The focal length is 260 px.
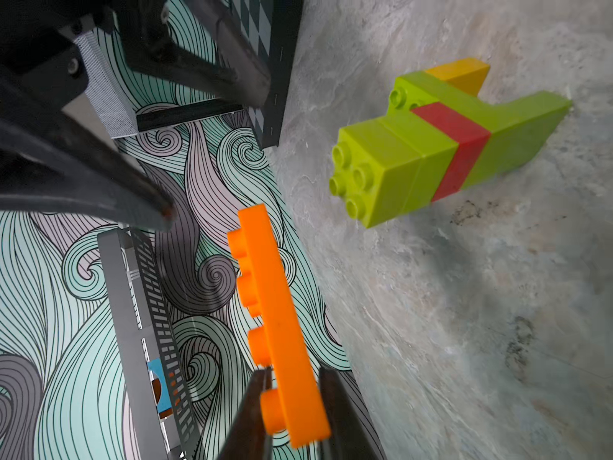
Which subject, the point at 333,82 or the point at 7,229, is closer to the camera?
the point at 333,82

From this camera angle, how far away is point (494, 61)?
15.7cm

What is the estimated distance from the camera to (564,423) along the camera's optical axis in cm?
18.3

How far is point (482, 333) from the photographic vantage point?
22.3cm

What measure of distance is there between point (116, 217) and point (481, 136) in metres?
0.146

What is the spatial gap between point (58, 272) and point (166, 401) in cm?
39.2

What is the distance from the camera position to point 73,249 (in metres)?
0.557

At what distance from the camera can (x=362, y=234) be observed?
0.355 meters

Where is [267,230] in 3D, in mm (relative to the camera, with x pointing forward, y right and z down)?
(73, -11, 0)

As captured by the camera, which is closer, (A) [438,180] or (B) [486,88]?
(A) [438,180]

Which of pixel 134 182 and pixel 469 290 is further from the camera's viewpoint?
pixel 469 290

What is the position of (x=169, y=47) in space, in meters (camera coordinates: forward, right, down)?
(0.115, -0.062, -0.077)

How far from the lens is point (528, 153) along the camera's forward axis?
0.143 m

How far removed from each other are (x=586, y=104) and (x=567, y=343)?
13.0 cm

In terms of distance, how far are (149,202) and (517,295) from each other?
0.229 m

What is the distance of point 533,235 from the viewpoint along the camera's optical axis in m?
0.166

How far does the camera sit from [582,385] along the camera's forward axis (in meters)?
0.166

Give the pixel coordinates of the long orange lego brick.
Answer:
[273,302]
